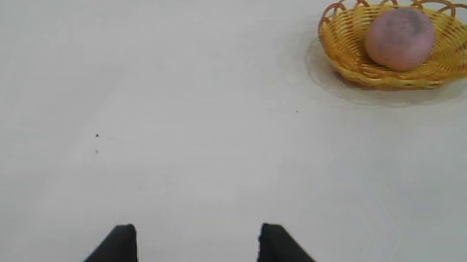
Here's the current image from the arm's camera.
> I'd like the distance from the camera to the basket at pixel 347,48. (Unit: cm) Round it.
46 centimeters or so.
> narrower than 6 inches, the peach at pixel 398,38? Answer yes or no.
Yes.
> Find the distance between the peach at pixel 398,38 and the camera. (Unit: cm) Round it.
That's 42 centimeters.
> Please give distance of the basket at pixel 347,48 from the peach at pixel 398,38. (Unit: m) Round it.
I'd say 0.05 meters.
